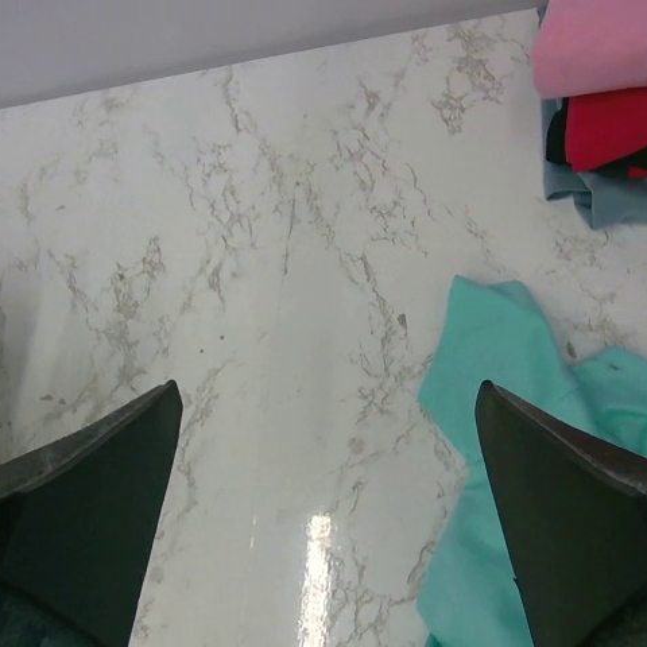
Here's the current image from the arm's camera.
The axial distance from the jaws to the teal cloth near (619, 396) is 110 mm.
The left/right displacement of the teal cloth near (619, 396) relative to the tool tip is 196 mm right.
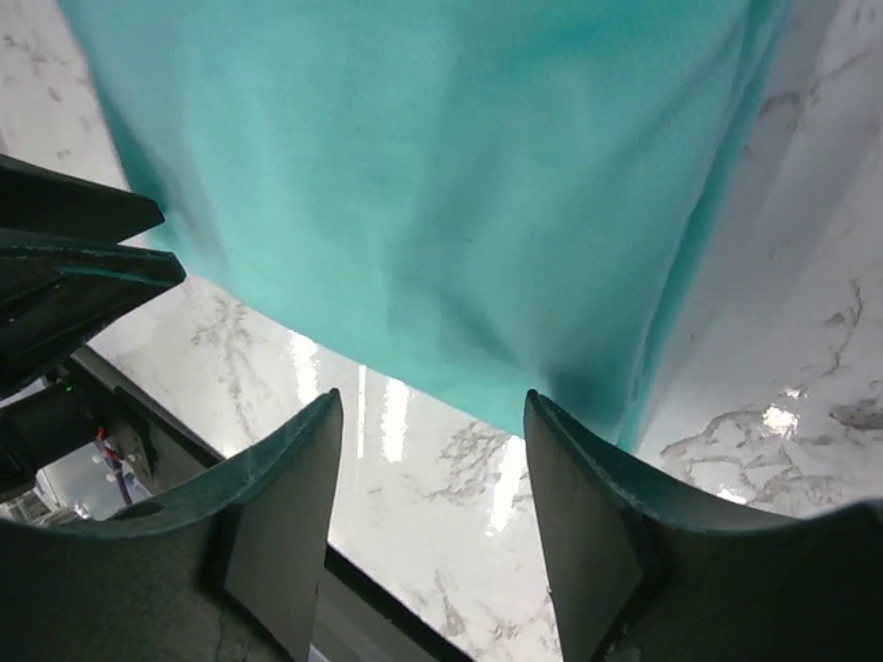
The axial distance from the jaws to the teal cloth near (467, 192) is 49 mm.
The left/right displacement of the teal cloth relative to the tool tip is 10 mm right.
